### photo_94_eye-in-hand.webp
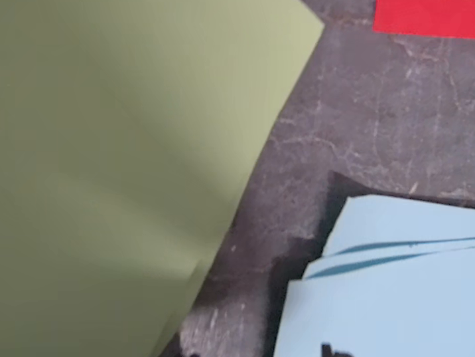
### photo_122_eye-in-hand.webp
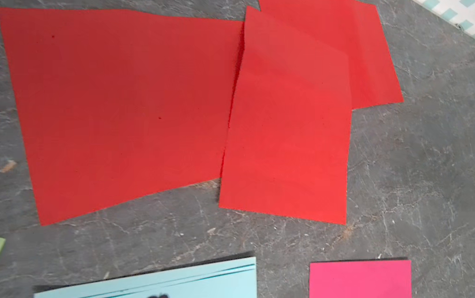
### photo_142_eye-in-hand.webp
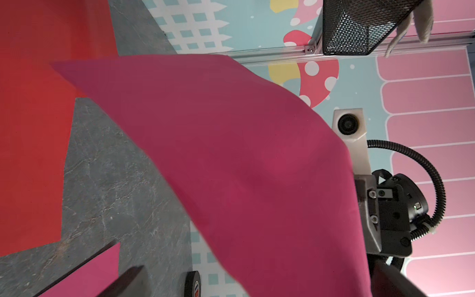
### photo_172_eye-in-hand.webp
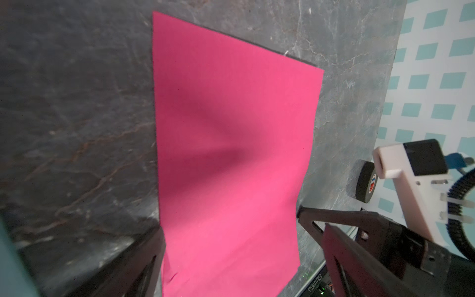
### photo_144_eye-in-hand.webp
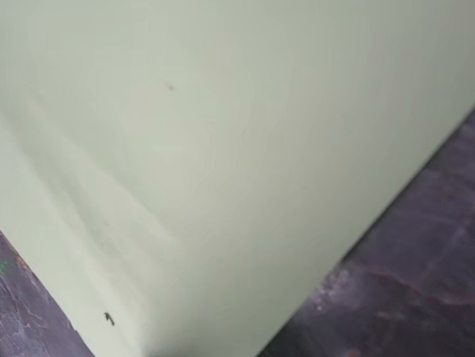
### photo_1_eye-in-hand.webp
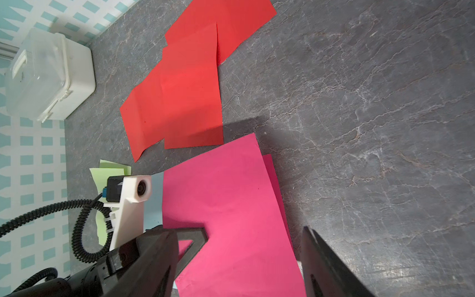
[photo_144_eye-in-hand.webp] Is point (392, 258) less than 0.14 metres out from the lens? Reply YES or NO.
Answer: YES
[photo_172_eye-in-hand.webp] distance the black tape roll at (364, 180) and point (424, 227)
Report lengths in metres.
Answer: 0.233 metres
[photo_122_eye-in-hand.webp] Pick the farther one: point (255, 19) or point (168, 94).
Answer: point (255, 19)
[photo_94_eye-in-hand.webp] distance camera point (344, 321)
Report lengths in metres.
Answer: 0.128 metres
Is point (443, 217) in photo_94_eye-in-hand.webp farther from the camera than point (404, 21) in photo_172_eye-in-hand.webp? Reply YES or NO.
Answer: NO
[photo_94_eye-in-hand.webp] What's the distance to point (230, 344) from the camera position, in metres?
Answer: 0.109 metres
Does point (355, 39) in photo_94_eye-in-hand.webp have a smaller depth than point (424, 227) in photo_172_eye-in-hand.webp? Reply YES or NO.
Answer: YES
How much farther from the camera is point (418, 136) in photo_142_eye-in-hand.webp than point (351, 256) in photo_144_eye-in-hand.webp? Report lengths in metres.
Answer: 0.612 metres
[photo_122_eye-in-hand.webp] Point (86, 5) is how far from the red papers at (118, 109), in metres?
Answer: 0.086 metres
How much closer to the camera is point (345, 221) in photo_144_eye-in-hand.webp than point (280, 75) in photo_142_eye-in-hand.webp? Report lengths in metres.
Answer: 0.670 metres
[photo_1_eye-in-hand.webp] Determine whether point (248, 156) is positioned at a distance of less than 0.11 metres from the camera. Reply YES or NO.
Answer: NO
